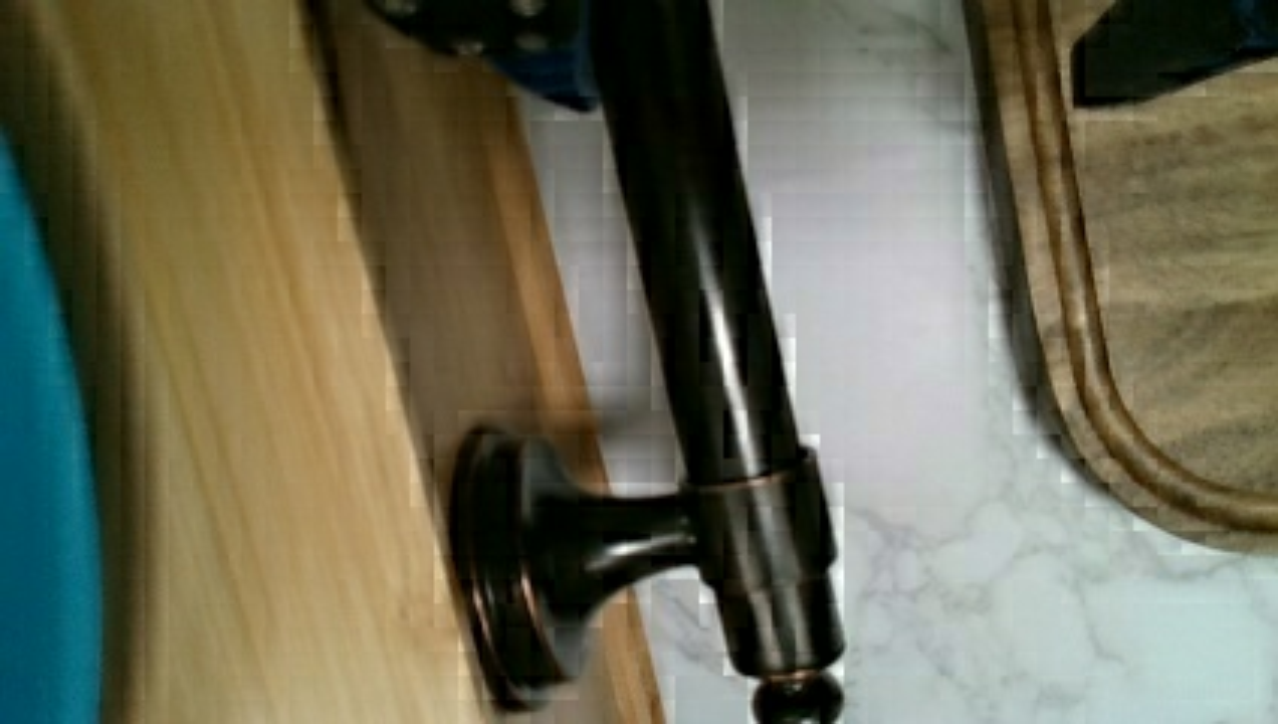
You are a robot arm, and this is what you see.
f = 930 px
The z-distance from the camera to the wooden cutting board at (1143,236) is 21.8 cm.
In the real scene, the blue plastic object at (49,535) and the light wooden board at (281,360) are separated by 3.2 cm, point to point.
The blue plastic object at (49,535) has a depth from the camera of 10.3 cm.
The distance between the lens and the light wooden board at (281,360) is 12.1 cm.
